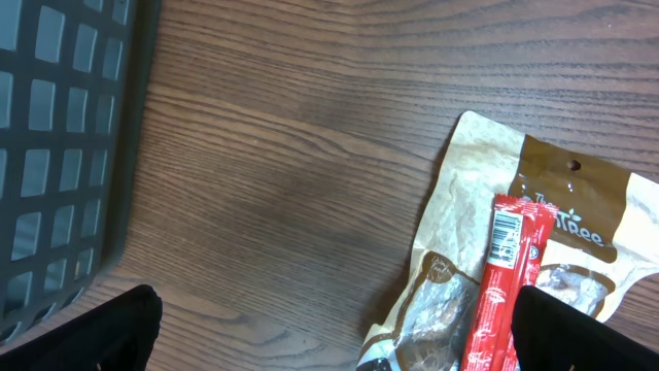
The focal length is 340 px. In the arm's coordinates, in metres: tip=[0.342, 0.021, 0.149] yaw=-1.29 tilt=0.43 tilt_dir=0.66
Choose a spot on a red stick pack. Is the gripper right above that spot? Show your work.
Red stick pack: pixel (516, 223)
Where the gripper would land: (364, 220)
Error right in the image: about 0.094 m
Error up in the image: about 0.007 m
Image right, in the arm's axes = (cos(yaw), sin(yaw)) = (cos(-1.29), sin(-1.29)) = (0.277, -0.961)
Image up, in the arm's axes = (-sin(yaw), cos(yaw)) = (0.961, 0.277)
Move = error right * image right + error up * image up = 0.094 * (0.277, -0.961) + 0.007 * (0.961, 0.277) = (0.033, -0.088) m
Goal = tip + move = (0.342, 0.021) + (0.033, -0.088) = (0.375, -0.067) m
Length of the move = sqrt(0.033^2 + (-0.088)^2) = 0.094 m
Lined up (within 0.02 m)? 0.094 >= 0.02, so no
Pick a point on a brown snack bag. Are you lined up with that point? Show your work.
Brown snack bag: pixel (600, 257)
Where the gripper would land: (364, 220)
Error right in the image: about 0.148 m
Error up in the image: about -0.014 m
Image right, in the arm's axes = (cos(yaw), sin(yaw)) = (cos(-1.29), sin(-1.29)) = (0.277, -0.961)
Image up, in the arm's axes = (-sin(yaw), cos(yaw)) = (0.961, 0.277)
Move = error right * image right + error up * image up = 0.148 * (0.277, -0.961) + (-0.014) * (0.961, 0.277) = (0.028, -0.146) m
Goal = tip + move = (0.342, 0.021) + (0.028, -0.146) = (0.370, -0.125) m
Length of the move = sqrt(0.028^2 + (-0.146)^2) = 0.149 m
Lined up (within 0.02 m)? 0.149 >= 0.02, so no
